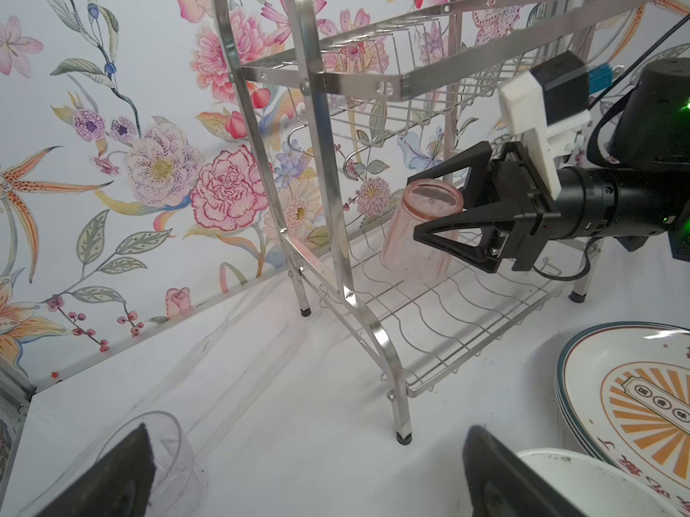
Operator: Distance the end effector must still advance to draw level with the white bowl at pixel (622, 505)?
(A) 106 millimetres
(B) 57 millimetres
Robot: (B) 57 millimetres
Operator: What two moves in the plane perpendicular to the gripper's axis would put the TCP in line with the pink tumbler?
(A) 121 millimetres to the right and 4 millimetres up
(B) 121 millimetres to the left and 4 millimetres up
Robot: (A) 121 millimetres to the right and 4 millimetres up
Operator: Lining up with the white bowl — what's the left/right and up/down move for the gripper?
(A) 208 millimetres to the left and 138 millimetres down
(B) 208 millimetres to the right and 138 millimetres down
(C) 208 millimetres to the left and 138 millimetres up
(D) 208 millimetres to the right and 138 millimetres up
Robot: (B) 208 millimetres to the right and 138 millimetres down
Operator: The white plate at pixel (660, 389): how far in front of the fingers, along the direction the hand points?
(A) 581 millimetres
(B) 163 millimetres
(C) 308 millimetres
Robot: (B) 163 millimetres
Operator: In gripper-forward terms, how far away is the pink tumbler from the tips?
(A) 470 millimetres
(B) 1883 millimetres
(C) 235 millimetres
(D) 941 millimetres
Robot: (C) 235 millimetres
Operator: Distance between end-effector fingertips and the dish rack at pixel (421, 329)?
(A) 238 millimetres
(B) 390 millimetres
Robot: (B) 390 millimetres
